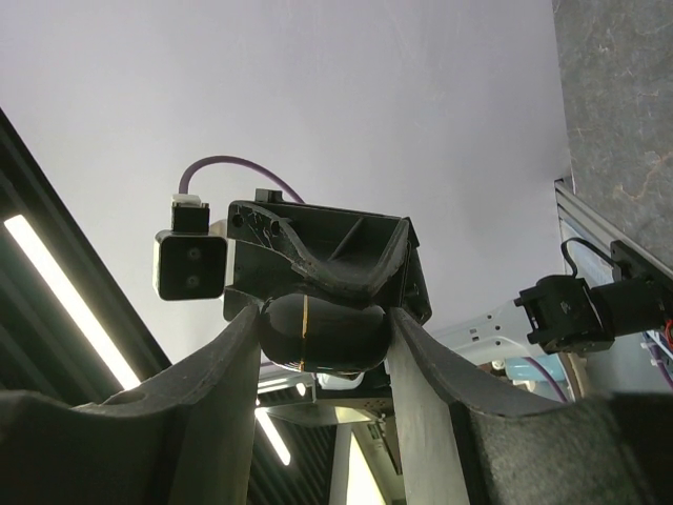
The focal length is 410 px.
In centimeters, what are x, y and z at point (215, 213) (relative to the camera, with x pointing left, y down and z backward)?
(23.9, -8.0, -81.9)

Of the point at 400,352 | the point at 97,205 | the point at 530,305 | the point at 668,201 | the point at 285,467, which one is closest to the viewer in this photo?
the point at 400,352

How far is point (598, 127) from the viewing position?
51.4 centimetres

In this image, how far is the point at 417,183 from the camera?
0.755 meters

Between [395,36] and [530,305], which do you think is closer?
[530,305]

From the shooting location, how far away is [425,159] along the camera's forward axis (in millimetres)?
734

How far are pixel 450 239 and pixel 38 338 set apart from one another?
1.616m

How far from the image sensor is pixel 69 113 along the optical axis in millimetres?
757

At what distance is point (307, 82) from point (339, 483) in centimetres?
388.7

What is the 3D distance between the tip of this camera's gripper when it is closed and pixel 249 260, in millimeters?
107

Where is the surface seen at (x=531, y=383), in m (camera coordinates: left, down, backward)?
(-0.407, 0.269, -0.842)

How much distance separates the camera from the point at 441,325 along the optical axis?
0.891 m

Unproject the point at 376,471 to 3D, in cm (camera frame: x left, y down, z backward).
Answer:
(-46.0, 236.7, -441.8)

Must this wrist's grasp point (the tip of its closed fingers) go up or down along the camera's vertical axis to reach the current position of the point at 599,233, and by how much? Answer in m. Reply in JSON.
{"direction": "up", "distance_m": 0.050}

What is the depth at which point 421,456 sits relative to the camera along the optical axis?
0.088 metres

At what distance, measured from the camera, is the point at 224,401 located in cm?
8.1

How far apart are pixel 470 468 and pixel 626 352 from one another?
0.717 meters

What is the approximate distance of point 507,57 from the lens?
64.5cm

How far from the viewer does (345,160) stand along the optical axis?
748mm

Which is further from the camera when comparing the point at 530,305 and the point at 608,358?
the point at 608,358

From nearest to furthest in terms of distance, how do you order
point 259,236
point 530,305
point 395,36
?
point 259,236
point 530,305
point 395,36

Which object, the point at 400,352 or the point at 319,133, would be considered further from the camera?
the point at 319,133

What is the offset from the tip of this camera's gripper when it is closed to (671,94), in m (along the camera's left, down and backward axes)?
(-0.305, -0.164, -0.216)

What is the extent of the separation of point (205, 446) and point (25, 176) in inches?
74.99

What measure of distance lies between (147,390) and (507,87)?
734 millimetres

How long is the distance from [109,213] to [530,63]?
832mm

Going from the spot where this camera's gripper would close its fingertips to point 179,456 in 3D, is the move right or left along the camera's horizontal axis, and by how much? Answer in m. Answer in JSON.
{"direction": "left", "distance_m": 0.020}
